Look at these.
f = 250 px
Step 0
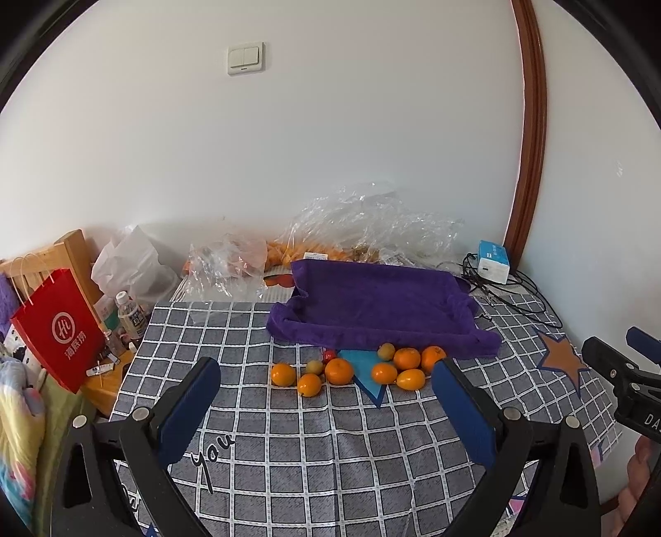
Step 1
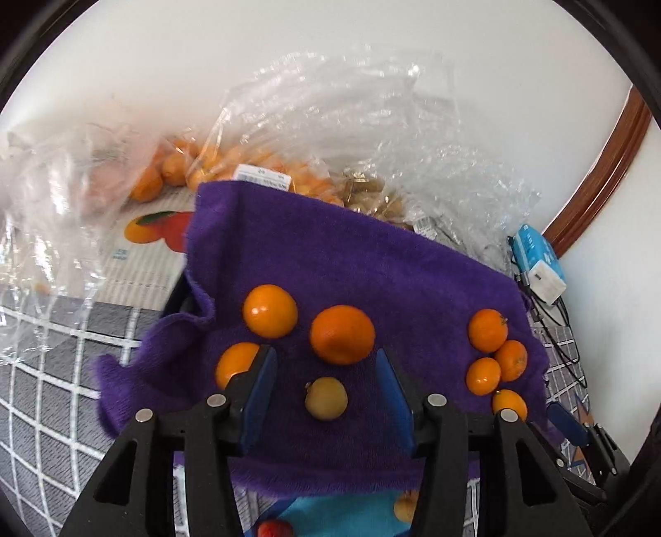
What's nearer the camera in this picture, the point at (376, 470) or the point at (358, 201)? The closer one is the point at (376, 470).
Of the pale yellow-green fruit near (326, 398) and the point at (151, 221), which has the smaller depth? It looks like the pale yellow-green fruit near (326, 398) is nearer.
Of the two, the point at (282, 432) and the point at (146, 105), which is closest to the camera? Going with the point at (282, 432).
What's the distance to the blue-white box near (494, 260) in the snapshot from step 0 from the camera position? It's about 545 millimetres away.
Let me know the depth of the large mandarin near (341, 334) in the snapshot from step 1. I'd say 149 millimetres.
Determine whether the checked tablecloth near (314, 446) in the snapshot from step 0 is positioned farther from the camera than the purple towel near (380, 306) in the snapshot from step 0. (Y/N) N.
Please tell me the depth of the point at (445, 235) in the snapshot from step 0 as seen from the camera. 558 millimetres.
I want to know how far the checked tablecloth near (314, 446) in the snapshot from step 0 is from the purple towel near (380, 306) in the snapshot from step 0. About 292 millimetres, straight-line.
